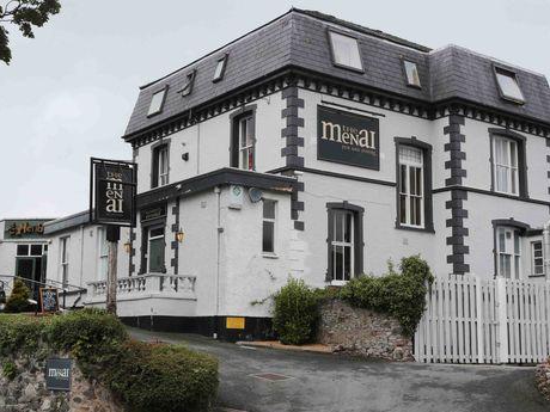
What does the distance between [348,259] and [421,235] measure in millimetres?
3054

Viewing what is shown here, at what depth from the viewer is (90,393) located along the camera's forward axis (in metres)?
13.7

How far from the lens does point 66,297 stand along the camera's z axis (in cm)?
3084

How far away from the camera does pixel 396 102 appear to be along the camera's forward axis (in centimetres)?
2634

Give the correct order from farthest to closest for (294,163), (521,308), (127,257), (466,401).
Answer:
(127,257), (294,163), (521,308), (466,401)

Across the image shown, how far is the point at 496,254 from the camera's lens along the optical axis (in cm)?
2704

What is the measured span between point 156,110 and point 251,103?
20.2 ft

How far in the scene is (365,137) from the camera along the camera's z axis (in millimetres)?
25440

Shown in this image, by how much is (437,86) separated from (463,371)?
43.1 ft

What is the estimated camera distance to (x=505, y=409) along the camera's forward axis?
43.8ft

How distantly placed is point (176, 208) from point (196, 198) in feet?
4.47

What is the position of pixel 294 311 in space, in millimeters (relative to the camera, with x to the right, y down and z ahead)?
(516, 2749, 21291)

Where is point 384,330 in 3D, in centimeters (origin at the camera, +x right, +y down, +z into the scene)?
(255, 289, 1893)

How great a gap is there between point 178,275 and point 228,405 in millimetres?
9816

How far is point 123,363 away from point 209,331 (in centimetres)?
913

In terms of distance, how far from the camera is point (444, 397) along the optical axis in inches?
558

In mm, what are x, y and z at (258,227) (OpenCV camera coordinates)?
(-447, 597, 22620)

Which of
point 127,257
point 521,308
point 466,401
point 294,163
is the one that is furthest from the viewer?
point 127,257

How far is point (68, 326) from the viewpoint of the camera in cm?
1392

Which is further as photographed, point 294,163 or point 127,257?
point 127,257

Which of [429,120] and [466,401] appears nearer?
[466,401]

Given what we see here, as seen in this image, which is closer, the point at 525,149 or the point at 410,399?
the point at 410,399

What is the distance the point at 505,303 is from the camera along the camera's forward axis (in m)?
19.8
